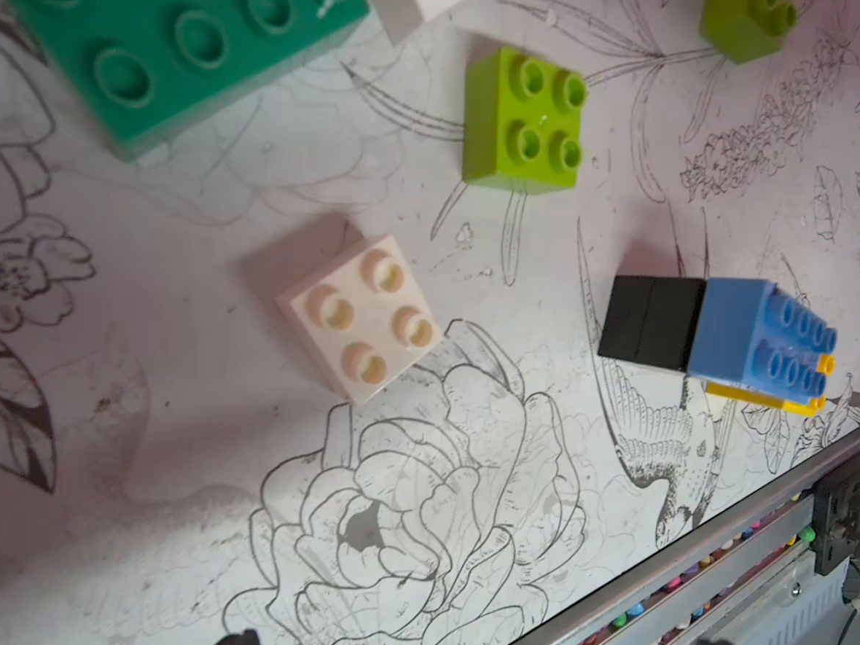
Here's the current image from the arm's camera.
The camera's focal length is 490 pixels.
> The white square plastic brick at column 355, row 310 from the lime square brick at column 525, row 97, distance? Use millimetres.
~75mm.
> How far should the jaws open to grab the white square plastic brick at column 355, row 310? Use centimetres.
~3.2cm.
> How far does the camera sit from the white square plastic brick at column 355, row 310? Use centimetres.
~12.4cm.
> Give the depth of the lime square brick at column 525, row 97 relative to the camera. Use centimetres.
~13.8cm.
